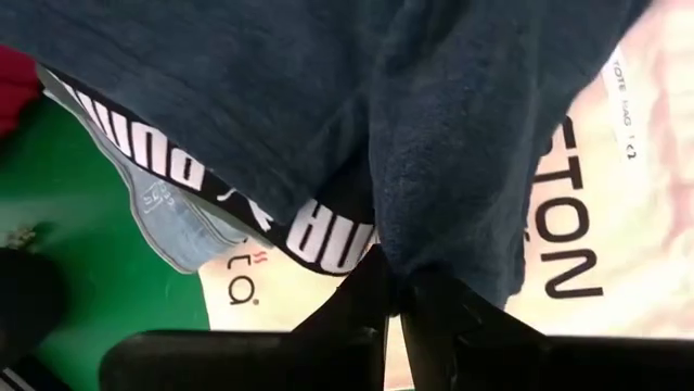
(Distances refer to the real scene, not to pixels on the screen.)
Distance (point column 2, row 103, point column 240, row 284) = 23 cm
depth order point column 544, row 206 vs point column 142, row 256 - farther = point column 142, row 256
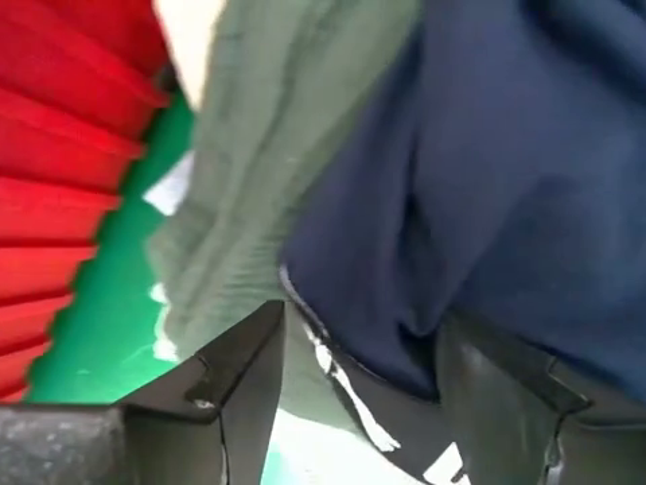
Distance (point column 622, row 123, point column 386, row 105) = 6 cm
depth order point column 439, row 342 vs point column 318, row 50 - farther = point column 318, row 50
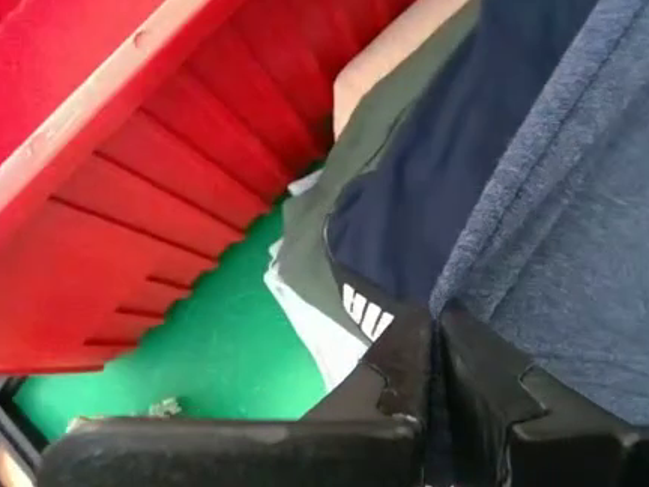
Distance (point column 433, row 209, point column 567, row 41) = 12 cm
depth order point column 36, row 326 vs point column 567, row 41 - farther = point column 36, row 326
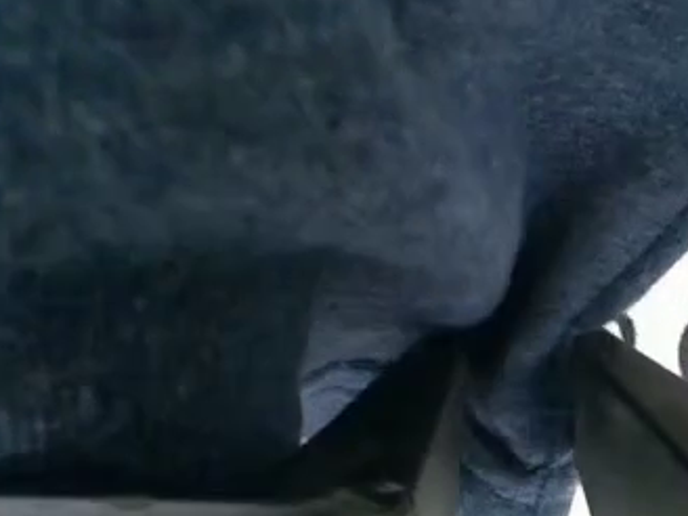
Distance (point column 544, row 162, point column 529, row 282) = 2 cm
